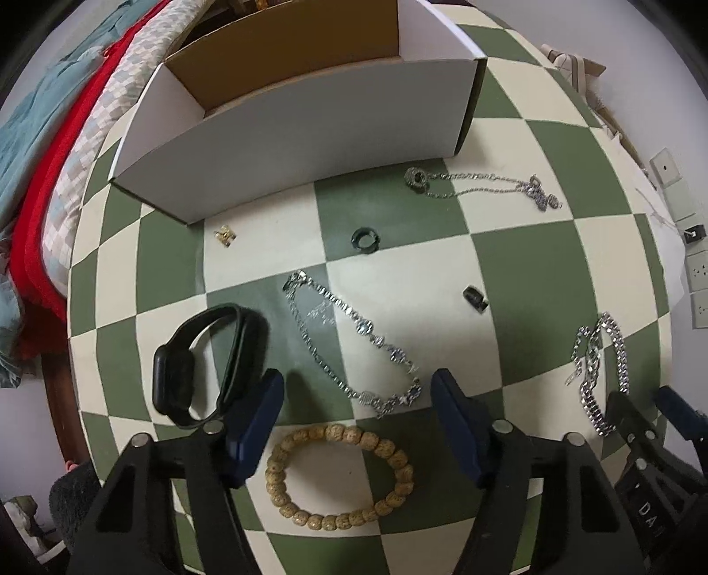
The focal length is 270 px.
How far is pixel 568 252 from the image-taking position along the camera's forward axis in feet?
0.40

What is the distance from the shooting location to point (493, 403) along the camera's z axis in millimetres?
120

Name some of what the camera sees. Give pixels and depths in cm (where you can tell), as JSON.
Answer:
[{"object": "checkered table", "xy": [531, 274], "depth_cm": 12.4}, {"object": "silver necklace", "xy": [350, 345]}, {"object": "black wristband", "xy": [199, 363], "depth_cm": 14.1}, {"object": "white box", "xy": [288, 133], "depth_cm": 10.1}, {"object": "heavy chain", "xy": [594, 366]}]

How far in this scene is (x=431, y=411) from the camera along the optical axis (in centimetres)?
12.4

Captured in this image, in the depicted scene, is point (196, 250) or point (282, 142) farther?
point (196, 250)

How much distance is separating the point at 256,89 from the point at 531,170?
0.22 metres

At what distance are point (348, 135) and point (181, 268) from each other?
0.13 m

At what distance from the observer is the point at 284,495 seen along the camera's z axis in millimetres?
123

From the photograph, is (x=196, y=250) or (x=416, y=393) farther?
(x=196, y=250)

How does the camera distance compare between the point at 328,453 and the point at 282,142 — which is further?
the point at 328,453

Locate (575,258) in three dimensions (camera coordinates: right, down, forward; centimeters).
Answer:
(13.0, -2.5, 12.1)

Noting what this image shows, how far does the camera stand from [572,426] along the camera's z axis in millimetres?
110

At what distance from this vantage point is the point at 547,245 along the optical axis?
125 mm

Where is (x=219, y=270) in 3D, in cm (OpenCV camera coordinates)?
(-8.2, -1.8, 14.7)

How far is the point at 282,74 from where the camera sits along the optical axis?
0.507 ft

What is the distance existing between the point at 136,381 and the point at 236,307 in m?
0.12

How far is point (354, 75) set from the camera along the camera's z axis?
75mm
